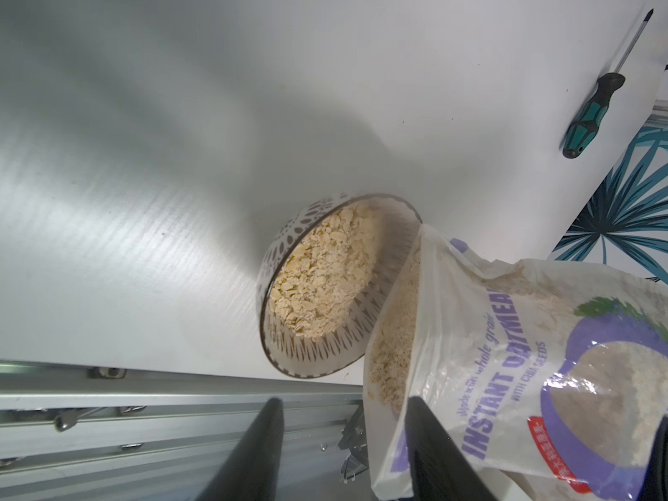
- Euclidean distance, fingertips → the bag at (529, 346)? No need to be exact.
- 0.09m
